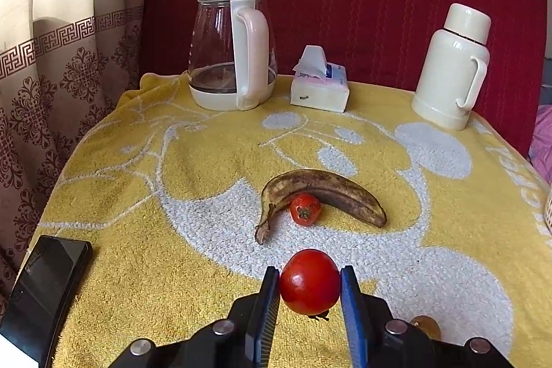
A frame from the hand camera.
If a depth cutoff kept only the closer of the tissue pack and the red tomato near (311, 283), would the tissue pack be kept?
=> no
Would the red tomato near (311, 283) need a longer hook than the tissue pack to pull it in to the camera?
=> no
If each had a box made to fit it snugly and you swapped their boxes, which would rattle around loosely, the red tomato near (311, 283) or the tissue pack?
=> the red tomato
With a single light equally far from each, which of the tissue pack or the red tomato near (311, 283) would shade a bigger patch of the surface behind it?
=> the tissue pack
